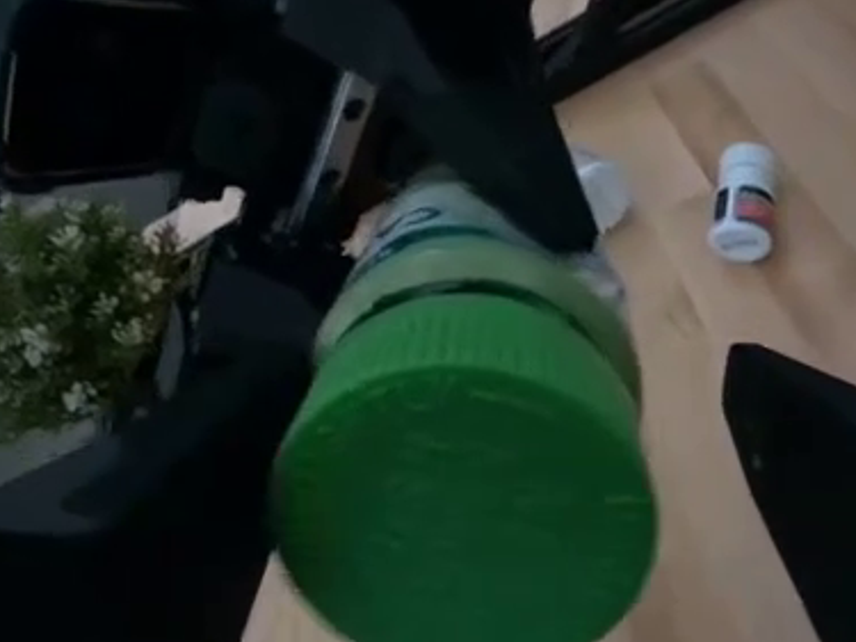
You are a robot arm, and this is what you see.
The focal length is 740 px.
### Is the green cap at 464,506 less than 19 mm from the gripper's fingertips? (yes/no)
no

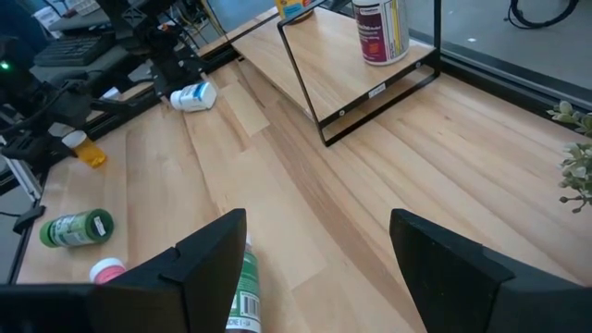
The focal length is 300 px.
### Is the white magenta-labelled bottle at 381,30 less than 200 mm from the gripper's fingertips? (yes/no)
no

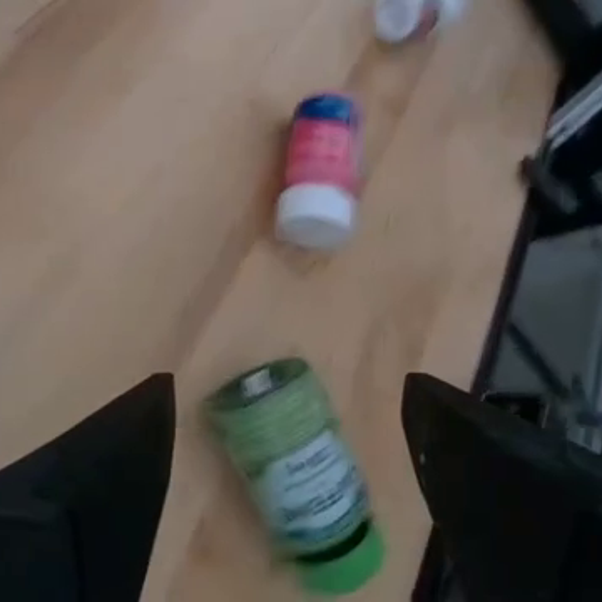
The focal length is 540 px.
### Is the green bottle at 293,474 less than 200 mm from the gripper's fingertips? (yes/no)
yes

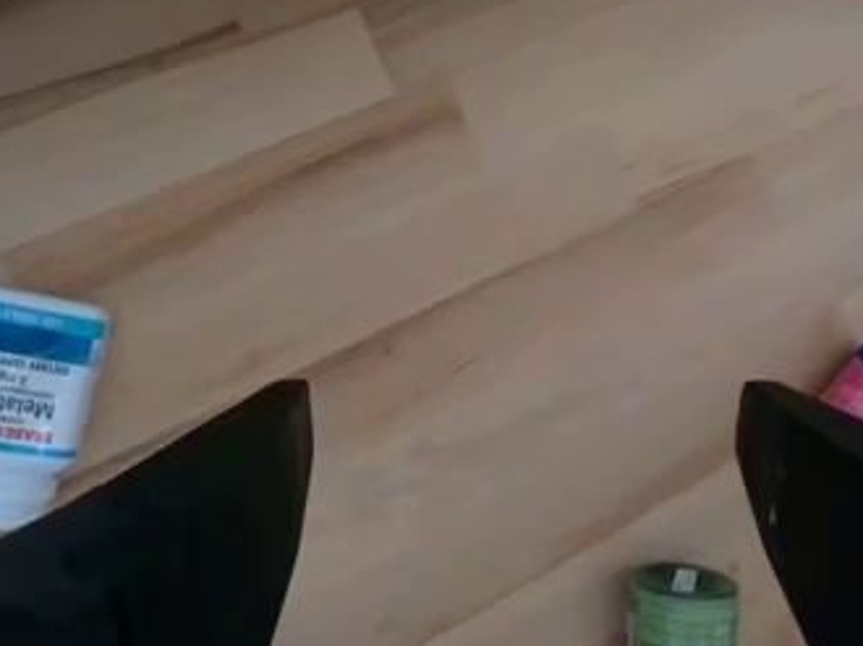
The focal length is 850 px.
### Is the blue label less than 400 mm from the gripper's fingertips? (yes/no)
yes

